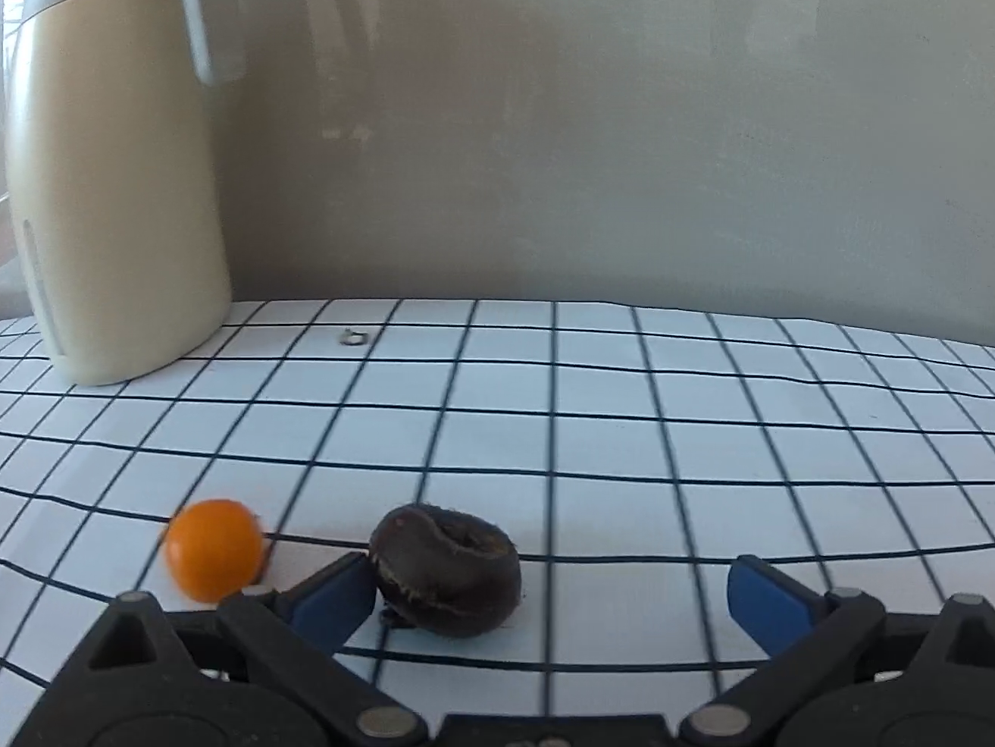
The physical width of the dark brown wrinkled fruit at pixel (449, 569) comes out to 0.036m.
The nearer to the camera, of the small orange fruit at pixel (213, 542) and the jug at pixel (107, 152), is the small orange fruit.
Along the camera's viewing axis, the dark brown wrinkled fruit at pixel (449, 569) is 0.121m out.
